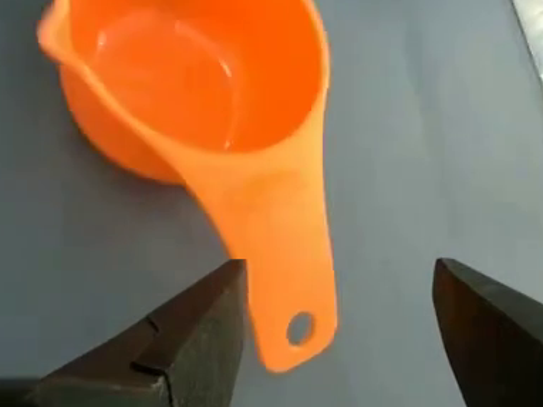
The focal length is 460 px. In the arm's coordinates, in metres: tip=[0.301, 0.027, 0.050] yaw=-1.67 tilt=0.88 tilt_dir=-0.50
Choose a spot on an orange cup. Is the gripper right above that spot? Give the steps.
Orange cup: pixel (191, 73)
Spot straight below the gripper: (278, 323)
Gap right in the picture: about -0.037 m
Gap up in the picture: about 0.099 m
Picture right, in the arm's axes = (cos(yaw), sin(yaw)) = (cos(-1.67), sin(-1.67)) = (-0.099, -0.995)
Picture up, in the arm's axes = (-sin(yaw), cos(yaw)) = (0.995, -0.099)
Move = gap right * picture right + gap up * picture up = -0.037 * (-0.099, -0.995) + 0.099 * (0.995, -0.099) = (0.102, 0.027) m
Target = tip + move = (0.301, 0.027) + (0.102, 0.027) = (0.403, 0.054) m
Distance to move = sqrt(0.102^2 + 0.027^2) = 0.106 m
Lined up (within 0.02 m)? 0.106 >= 0.02, so no
